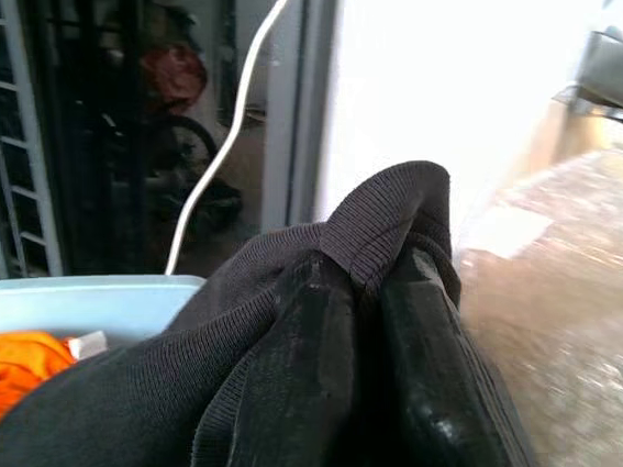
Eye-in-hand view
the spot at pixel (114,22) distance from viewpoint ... 41.3 in.
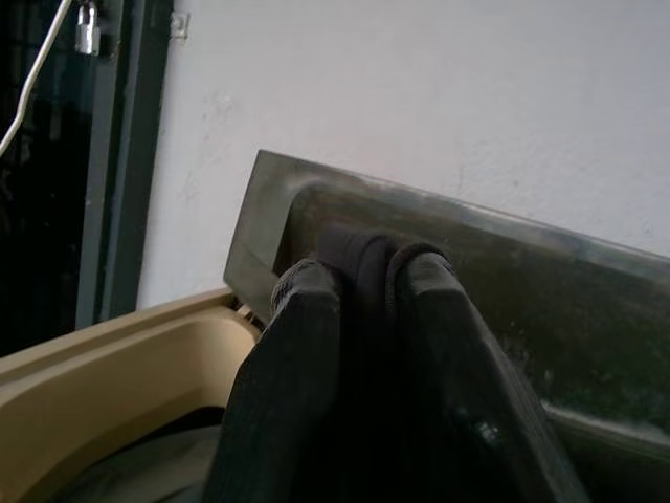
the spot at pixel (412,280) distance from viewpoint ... 3.1 in.
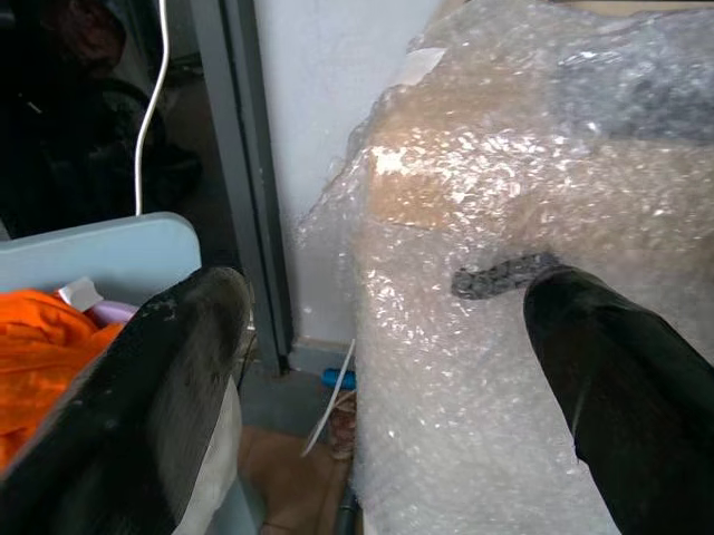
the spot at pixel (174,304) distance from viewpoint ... 2.9 in.
